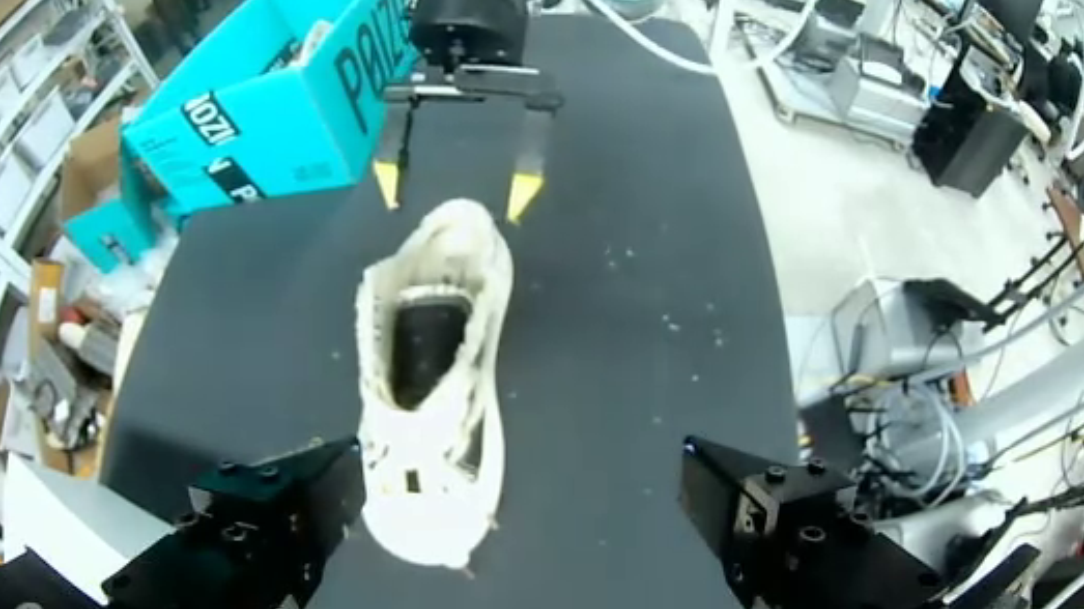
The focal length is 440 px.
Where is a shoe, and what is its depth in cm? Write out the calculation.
Pixel: (432, 303)
Edges: (361, 379), (494, 385)
Apparent size = √((494 − 361)² + (385 − 379)²) = 133 px
True size ≈ 7.9 cm
Distance from the camera = focal length × true size / apparent size = 440 × 7.9 / 133 = 26.1 cm
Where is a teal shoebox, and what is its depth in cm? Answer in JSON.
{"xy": [270, 110], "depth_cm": 33.7}
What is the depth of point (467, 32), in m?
0.238
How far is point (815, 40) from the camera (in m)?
1.543
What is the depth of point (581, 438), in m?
0.296
